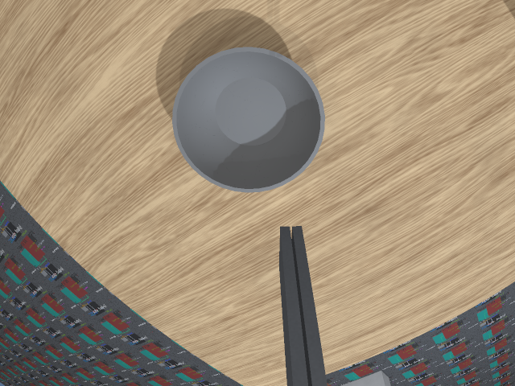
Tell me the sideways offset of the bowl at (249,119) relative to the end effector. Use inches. 0.8 inches to the left
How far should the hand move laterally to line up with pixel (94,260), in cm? 20.1 centimetres to the left
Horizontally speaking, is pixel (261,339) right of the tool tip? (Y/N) N
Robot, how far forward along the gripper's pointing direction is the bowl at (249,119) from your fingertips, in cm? approx. 14.4 centimetres
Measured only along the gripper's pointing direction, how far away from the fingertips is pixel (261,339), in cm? approx. 13.8 centimetres
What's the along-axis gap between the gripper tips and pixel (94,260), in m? approx. 0.149 metres
